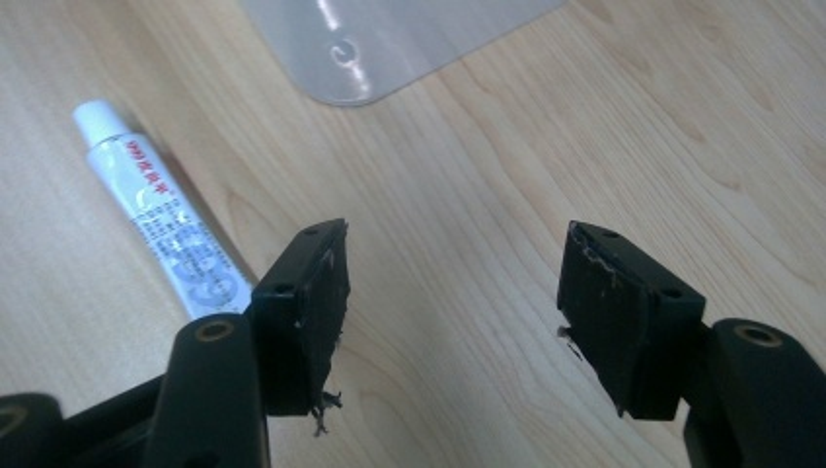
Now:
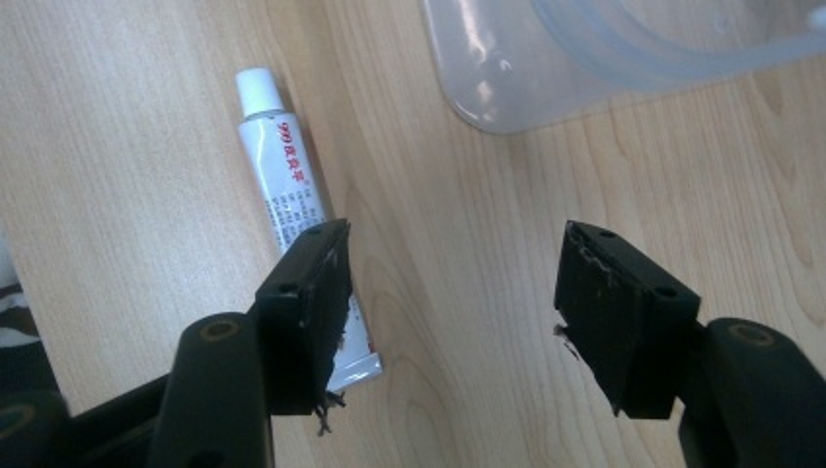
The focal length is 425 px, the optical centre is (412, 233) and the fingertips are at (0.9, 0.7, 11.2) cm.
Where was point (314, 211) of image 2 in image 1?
[188, 218]
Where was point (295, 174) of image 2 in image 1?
[157, 187]
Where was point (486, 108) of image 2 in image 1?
[342, 86]
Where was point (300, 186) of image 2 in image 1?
[166, 197]
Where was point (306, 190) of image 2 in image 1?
[174, 200]
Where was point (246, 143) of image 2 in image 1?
[97, 169]
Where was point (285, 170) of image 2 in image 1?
[144, 186]
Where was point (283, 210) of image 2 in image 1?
[153, 224]
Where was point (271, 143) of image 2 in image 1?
[122, 162]
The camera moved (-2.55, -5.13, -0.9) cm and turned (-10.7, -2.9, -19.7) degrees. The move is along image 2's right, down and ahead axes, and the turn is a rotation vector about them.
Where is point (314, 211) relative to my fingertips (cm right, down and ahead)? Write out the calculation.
Same point in image 1: (188, 218)
Lens distortion: small
Without the rotation = (188, 218) rotated by (10.7, 2.9, 19.7) degrees = (238, 67)
Shift in y = 67 - 211 = -144 px
Pixels from centre = 67 - 233 = -166 px
Depth = (focal length × move down - pixels from centre × move ahead) / shift = (425 × (-5.13) - (-166) × (-0.9)) / (-144) = (-2180.25 - 149.4) / (-144) = -2329.65 / (-144) = 16.2 cm
Right of the camera = (x - centre x) × depth / focal length = (314 - 412) × 16.2 / 425 = -3.7 cm
Down from the camera = (y - centre y) × depth / focal length = (211 - 233) × 16.2 / 425 = -0.8 cm
Offset = (right, down, depth) - fingertips = (-3.7, -0.8, 16.2) - (0.9, 0.7, 11.2) = (-4.6, -1.5, 5.0) cm
Between the fingers? no
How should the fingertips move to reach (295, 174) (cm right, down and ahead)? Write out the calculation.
Same point in image 1: (157, 187)
Lens distortion: small
Without the rotation = (157, 187) rotated by (10.7, 2.9, 19.7) degrees = (216, 24)
Shift in y = 24 - 174 = -150 px
Pixels from centre = 24 - 233 = -209 px
Depth = (focal length × move down - pixels from centre × move ahead) / shift = (425 × (-5.13) - (-209) × (-0.9)) / (-150) = (-2180.25 - 188.1) / (-150) = -2368.35 / (-150) = 15.8 cm
Right of the camera = (x - centre x) × depth / focal length = (295 - 412) × 15.8 / 425 = -4.3 cm
Down from the camera = (y - centre y) × depth / focal length = (174 - 233) × 15.8 / 425 = -2.2 cm
Offset = (right, down, depth) - fingertips = (-4.3, -2.2, 15.8) - (0.9, 0.7, 11.2) = (-5.2, -2.9, 4.6) cm
Between the fingers? no
